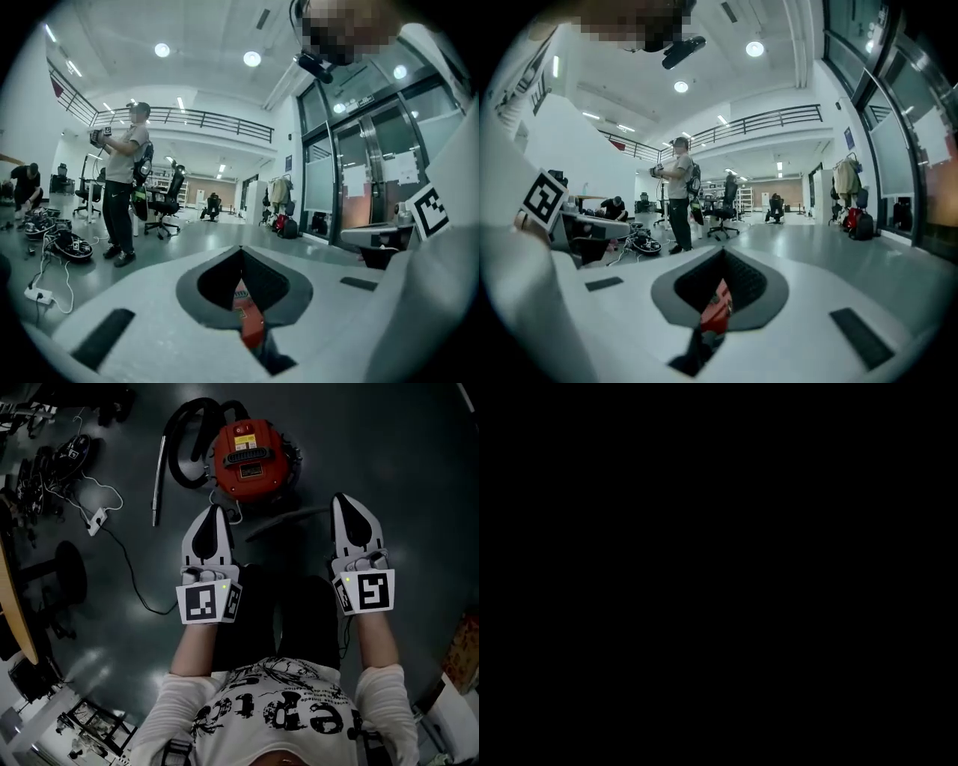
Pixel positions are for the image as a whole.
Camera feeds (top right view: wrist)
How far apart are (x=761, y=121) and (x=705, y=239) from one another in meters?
4.12

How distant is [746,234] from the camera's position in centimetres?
224.3

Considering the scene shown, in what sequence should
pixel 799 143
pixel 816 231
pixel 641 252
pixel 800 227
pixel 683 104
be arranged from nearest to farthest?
pixel 641 252, pixel 816 231, pixel 800 227, pixel 799 143, pixel 683 104

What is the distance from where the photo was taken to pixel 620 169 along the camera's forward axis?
332.3 centimetres

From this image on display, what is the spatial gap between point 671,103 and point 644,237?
6518 mm

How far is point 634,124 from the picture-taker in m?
6.20

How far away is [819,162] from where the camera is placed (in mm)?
4421

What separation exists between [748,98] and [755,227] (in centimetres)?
498.5

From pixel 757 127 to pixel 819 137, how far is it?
205.2cm

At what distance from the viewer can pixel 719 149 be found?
4.10 metres

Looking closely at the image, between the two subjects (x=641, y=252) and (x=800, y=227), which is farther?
(x=800, y=227)

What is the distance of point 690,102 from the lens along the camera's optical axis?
468.3 centimetres

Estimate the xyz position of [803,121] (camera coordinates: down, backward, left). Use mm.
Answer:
(-2218, -2845, -2618)

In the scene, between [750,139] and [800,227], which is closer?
[800,227]

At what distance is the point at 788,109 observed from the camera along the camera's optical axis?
10.001 feet

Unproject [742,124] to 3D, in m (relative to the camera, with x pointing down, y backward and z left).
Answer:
(-2.496, -3.902, -0.752)

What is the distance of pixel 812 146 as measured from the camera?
3.28 metres

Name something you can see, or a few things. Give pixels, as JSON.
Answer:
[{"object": "vacuum", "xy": [716, 309]}]
